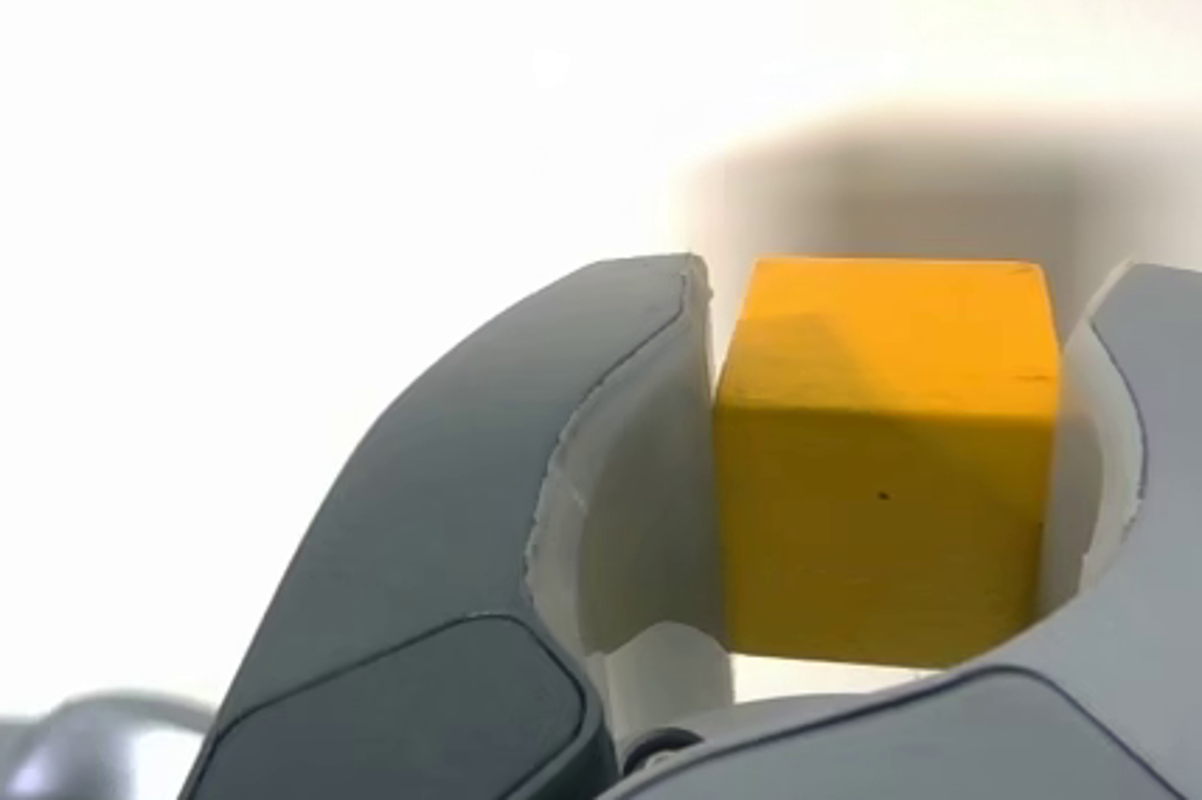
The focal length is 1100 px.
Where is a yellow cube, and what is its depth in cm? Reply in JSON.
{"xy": [886, 456], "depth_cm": 12.1}
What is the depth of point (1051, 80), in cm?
18.8
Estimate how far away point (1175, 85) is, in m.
0.186
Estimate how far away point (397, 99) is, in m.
0.209
